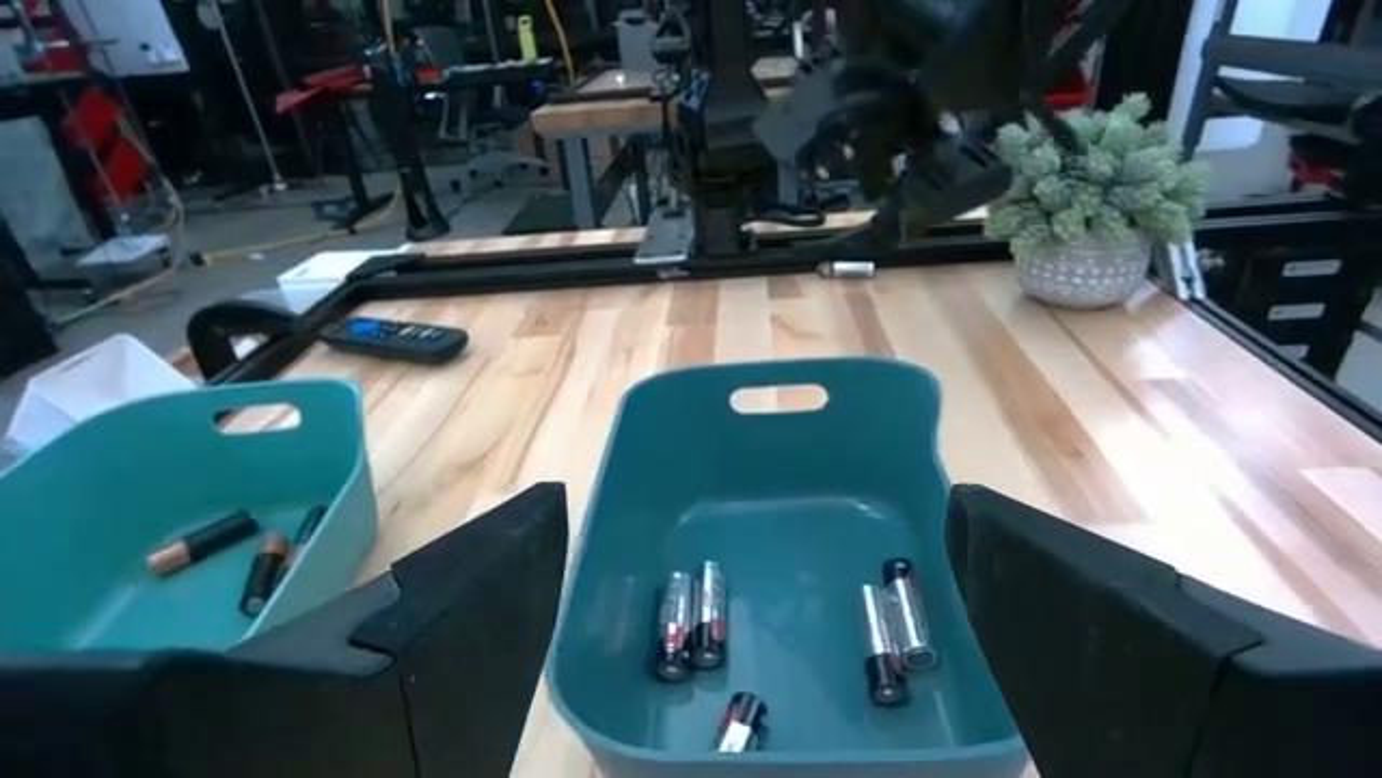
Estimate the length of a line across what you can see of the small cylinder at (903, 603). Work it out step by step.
Real size ≈ 4.9 cm
Edge pixels: (892, 561), (922, 671)
Size in pixels = √((922 - 892)² + (671 - 561)²) = 114 px
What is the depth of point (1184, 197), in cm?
48.1
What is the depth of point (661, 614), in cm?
29.9
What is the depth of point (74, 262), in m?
3.577
